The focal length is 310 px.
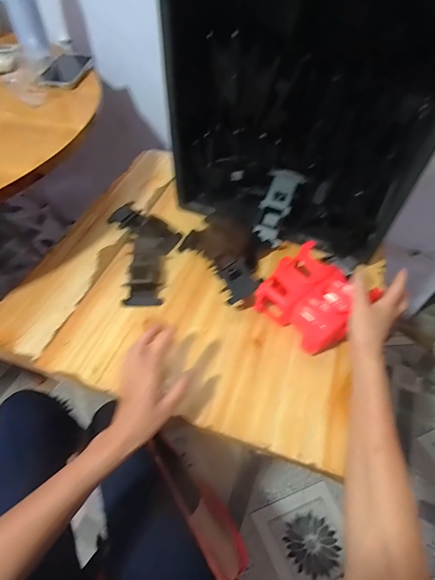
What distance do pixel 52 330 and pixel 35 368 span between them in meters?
0.064

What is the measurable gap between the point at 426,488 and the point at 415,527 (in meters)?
0.765

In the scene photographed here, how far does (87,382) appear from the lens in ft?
1.542

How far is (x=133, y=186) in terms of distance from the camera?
0.766 metres

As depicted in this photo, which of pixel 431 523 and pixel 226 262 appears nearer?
pixel 226 262

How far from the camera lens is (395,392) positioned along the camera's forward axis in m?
1.013

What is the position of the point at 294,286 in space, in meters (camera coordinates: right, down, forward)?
(0.125, -0.006, 0.502)

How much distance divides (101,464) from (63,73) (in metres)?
0.869

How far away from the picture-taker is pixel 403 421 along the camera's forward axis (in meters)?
0.956

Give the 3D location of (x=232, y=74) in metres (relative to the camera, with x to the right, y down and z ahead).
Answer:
(0.026, -0.386, 0.556)

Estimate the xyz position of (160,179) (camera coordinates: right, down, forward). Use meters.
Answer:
(-0.142, -0.278, 0.781)

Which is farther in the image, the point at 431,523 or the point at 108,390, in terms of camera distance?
the point at 431,523

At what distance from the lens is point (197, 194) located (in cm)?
68.3

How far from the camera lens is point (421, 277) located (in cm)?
99.9

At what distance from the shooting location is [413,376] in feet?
3.363

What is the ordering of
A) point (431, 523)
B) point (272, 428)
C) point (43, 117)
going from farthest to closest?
point (431, 523), point (43, 117), point (272, 428)

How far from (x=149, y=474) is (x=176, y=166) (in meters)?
0.570

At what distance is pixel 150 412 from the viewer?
1.249 feet

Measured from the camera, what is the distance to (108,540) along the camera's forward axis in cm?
48.1

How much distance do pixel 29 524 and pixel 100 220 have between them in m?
0.545

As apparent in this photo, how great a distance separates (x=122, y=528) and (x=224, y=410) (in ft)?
0.842

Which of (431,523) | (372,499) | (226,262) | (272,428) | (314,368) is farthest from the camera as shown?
(431,523)

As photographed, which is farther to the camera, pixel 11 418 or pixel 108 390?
pixel 11 418
